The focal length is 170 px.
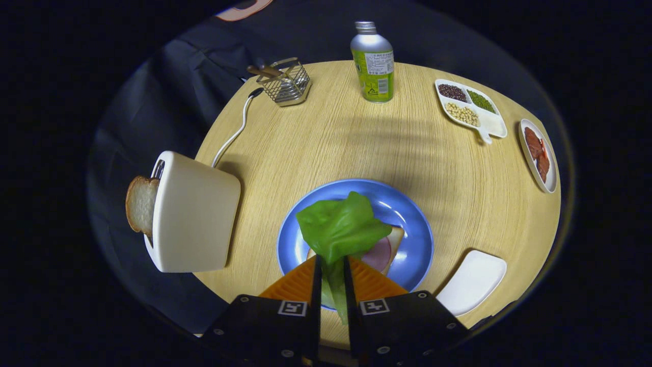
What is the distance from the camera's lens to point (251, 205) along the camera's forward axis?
0.29 meters

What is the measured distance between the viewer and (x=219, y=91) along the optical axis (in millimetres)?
594

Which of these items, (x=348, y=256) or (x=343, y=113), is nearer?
(x=348, y=256)

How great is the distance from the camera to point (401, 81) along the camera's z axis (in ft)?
0.91

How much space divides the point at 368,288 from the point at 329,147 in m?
0.24

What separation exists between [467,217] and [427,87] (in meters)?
0.32

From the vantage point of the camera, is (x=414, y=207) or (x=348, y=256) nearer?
(x=348, y=256)

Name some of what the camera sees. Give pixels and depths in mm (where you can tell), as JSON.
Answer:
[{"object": "ham-topped bread", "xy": [383, 251], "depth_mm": 185}, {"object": "toaster", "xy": [196, 214], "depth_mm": 194}, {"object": "blue plate", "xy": [412, 224], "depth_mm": 191}, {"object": "lettuce leaf", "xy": [340, 227]}]

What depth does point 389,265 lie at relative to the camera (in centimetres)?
18.4

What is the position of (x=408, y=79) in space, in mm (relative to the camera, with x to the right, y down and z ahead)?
(183, -297, 273)

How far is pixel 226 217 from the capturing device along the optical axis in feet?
0.85

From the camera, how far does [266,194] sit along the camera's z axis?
0.29 meters

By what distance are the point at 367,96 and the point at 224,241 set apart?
416mm

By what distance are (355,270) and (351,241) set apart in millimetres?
32

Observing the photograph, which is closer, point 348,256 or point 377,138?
point 348,256

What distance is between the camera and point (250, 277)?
0.26 metres

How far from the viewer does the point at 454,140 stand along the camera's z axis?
0.706ft

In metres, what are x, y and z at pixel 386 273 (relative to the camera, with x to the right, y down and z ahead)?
(0.074, 0.125, 0.184)
